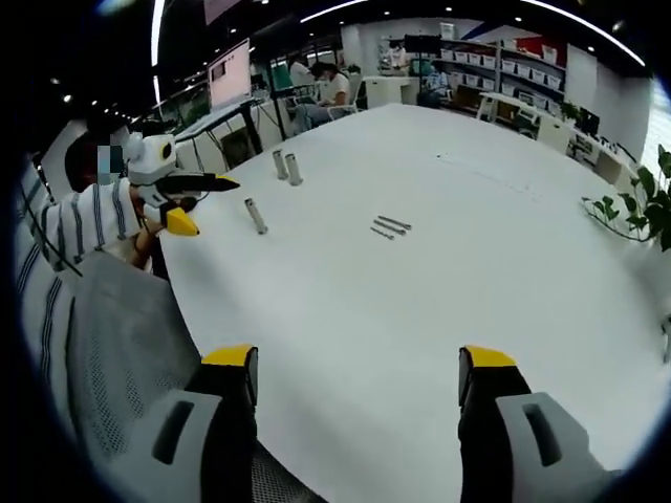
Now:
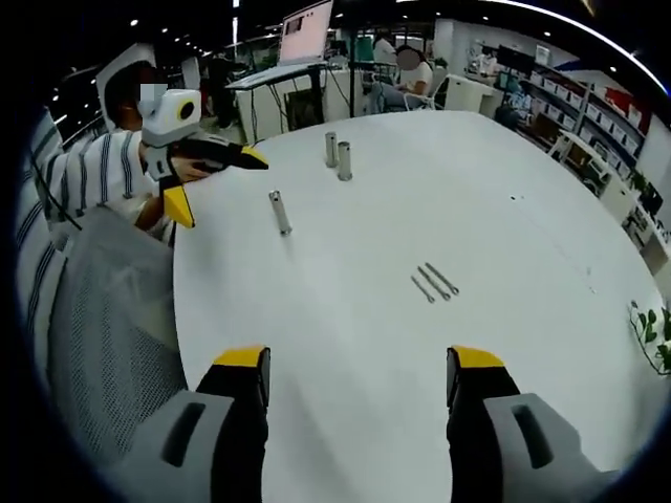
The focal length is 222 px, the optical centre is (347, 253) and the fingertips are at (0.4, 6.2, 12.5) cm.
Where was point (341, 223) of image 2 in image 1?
[304, 213]
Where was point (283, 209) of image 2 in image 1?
[257, 212]
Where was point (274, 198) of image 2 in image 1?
[249, 203]
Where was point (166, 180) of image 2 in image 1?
[166, 206]
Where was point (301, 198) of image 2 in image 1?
[267, 205]
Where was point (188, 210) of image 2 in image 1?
[191, 222]
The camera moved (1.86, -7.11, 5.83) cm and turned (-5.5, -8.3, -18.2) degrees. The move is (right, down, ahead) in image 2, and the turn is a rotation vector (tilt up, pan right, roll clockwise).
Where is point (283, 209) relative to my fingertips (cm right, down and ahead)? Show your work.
Match in image 1: (257, 212)
Lens distortion: too large to triangulate
Depth ≈ 25.8 cm
Right of the camera ≈ -7.7 cm
Down from the camera ≈ -5.5 cm
From the fingertips = (right, down, depth) − fingertips = (-7.7, -5.5, 25.8) − (0.4, 6.2, 12.5) = (-8.1, -11.7, 13.3) cm
Between the fingers? no
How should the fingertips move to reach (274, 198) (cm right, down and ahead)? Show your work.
Match in image 1: (249, 203)
Lens distortion: too large to triangulate
Depth ≈ 23.9 cm
Right of the camera ≈ -8.4 cm
Down from the camera ≈ -6.3 cm
From the fingertips = (right, down, depth) − fingertips = (-8.4, -6.3, 23.9) − (0.4, 6.2, 12.5) = (-8.8, -12.5, 11.4) cm
Between the fingers? no
